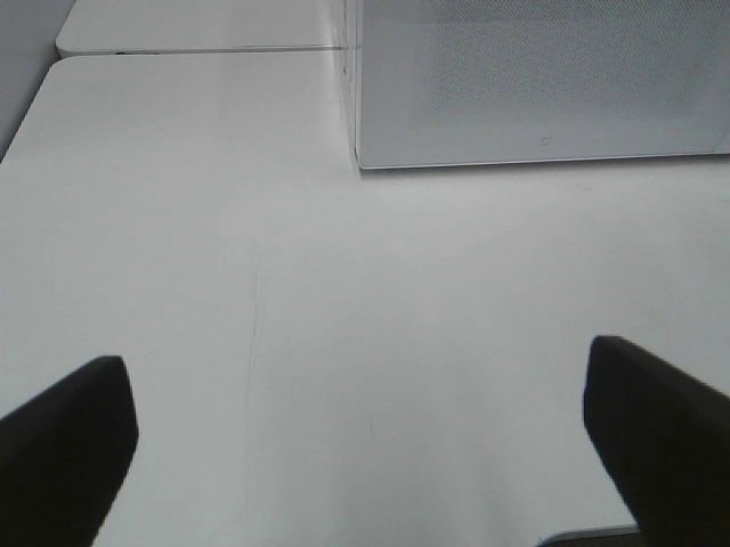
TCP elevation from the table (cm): 26.2
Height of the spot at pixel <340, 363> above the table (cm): 0.0
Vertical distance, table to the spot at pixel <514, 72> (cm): 11.0
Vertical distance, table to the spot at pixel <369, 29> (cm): 15.4
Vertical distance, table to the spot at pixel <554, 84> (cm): 9.7
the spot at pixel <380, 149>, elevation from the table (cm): 3.9
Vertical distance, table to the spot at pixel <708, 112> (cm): 6.0
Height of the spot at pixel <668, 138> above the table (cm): 3.2
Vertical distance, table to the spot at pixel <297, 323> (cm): 0.0
